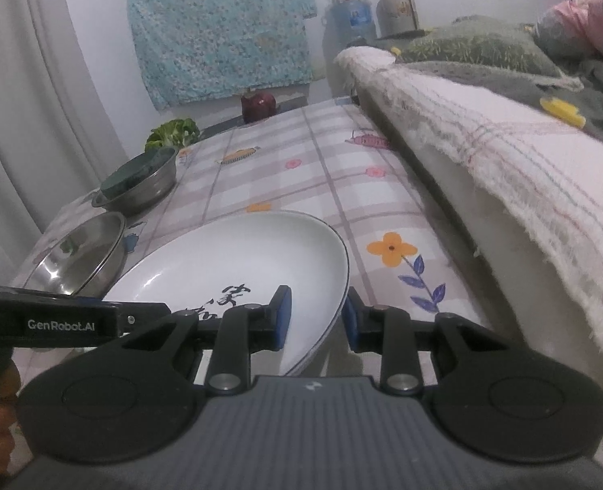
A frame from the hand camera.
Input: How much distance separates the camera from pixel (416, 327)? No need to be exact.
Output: 9 cm.
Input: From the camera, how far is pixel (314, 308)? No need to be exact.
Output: 15 cm.
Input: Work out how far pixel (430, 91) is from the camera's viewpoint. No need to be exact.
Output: 30 cm.
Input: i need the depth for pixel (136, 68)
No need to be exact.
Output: 174 cm.
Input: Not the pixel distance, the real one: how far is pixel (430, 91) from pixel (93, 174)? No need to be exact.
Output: 200 cm.
